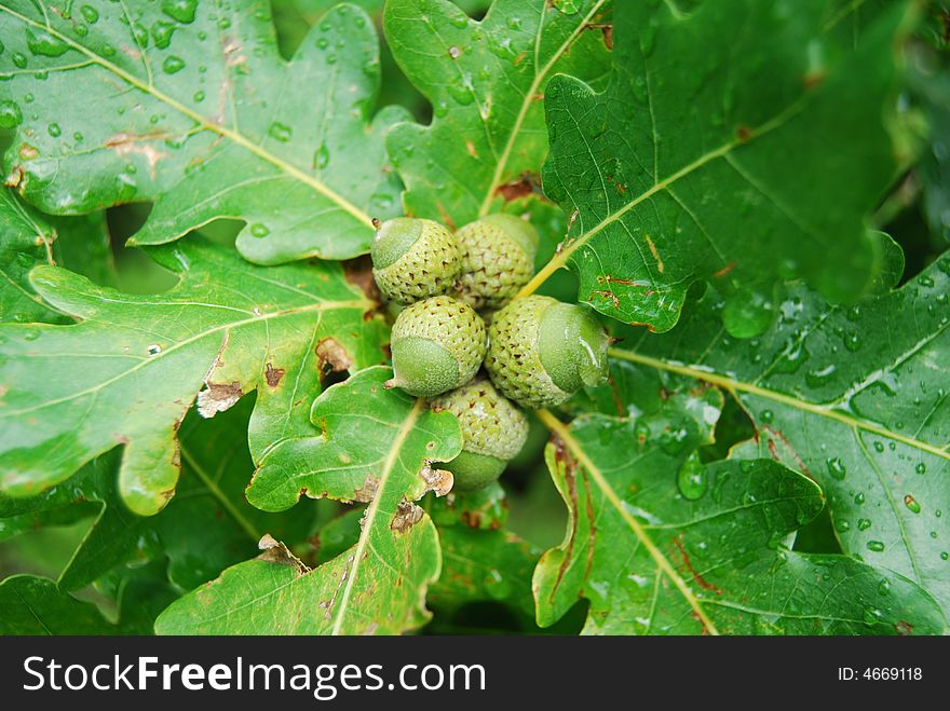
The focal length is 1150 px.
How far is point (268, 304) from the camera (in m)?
0.177
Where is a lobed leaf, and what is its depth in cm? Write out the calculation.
Position in the image: (383, 525)
Opposite edges: (260, 633), (426, 407)
Size in the image = √((426 − 260)² + (633 − 407)²) = 280 px
Real size ≈ 4.1 cm
Distance = focal length × real size ÷ size in the image = 1150 × 4.1 ÷ 280 = 16.8 cm
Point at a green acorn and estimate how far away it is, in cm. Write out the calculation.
Position in the image: (545, 351)
Opposite edges: (488, 354), (606, 347)
Size in the image = √((606 − 488)² + (354 − 347)²) = 118 px
Real size ≈ 1.7 cm
Distance = focal length × real size ÷ size in the image = 1150 × 1.7 ÷ 118 = 16.6 cm
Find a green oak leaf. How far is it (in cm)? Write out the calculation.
Position in the image: (703, 544)
Opposite edges: (564, 498), (946, 625)
Size in the image = √((946 − 564)² + (625 − 498)²) = 403 px
Real size ≈ 6.3 cm
Distance = focal length × real size ÷ size in the image = 1150 × 6.3 ÷ 403 = 18.0 cm
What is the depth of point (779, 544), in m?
0.177
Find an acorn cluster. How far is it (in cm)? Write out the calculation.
Position in the image: (464, 340)
Opposite edges: (423, 219), (527, 435)
Size in the image = √((527 − 423)² + (435 − 219)²) = 240 px
Real size ≈ 3.6 cm
Distance = focal length × real size ÷ size in the image = 1150 × 3.6 ÷ 240 = 17.2 cm
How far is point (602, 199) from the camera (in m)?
0.167
